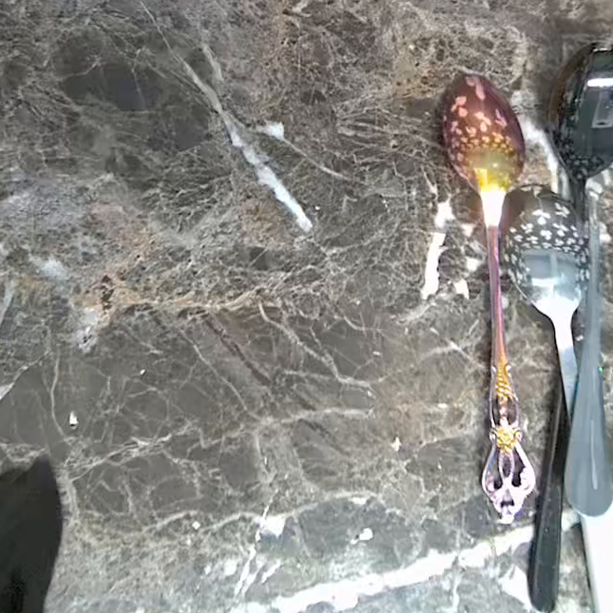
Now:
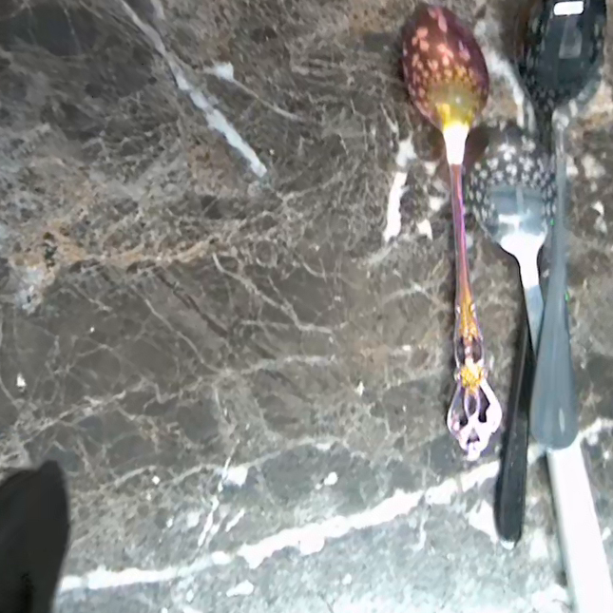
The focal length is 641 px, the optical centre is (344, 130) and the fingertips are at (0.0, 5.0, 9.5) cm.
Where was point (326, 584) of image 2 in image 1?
out of view
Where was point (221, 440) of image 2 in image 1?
[260, 489]
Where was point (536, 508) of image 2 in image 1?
[570, 577]
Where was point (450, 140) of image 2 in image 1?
[488, 203]
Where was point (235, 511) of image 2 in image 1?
[271, 562]
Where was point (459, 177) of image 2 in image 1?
[495, 239]
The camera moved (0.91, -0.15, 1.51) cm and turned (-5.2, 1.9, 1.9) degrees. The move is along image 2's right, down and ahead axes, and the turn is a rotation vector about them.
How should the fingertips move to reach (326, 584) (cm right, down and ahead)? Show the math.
Match in image 1: out of view, so can't triangulate
Depth by eye ≈ 22.8 cm
Right of the camera ≈ -0.6 cm
Down from the camera ≈ 15.2 cm
From the fingertips = (right, down, depth) - fingertips = (-0.6, 15.2, 22.8) - (0.0, 5.0, 9.5) = (-0.6, 10.2, 13.3) cm
Between the fingers? no
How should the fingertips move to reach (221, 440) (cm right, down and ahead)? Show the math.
Match in image 1: (260, 489)
Lens distortion: small
Corrected for the turn = (260, 489) rotated by (5.2, -1.9, -1.9) degrees = (253, 420)
Shift in x = 253 - 221 = 32 px
Pixels from centre = 253 - 344 = -91 px
Depth = (focal length × move right - pixels from centre × move ahead) / shift = (641 × 0.91 - (-91) × 1.51) / 32 = (583.31 - (-137.41)) / 32 = 720.72 / 32 = 22.5 cm
Right of the camera ≈ -4.3 cm
Down from the camera ≈ 10.2 cm
From the fingertips = (right, down, depth) - fingertips = (-4.3, 10.2, 22.5) - (0.0, 5.0, 9.5) = (-4.3, 5.2, 13.0) cm
Between the fingers? no
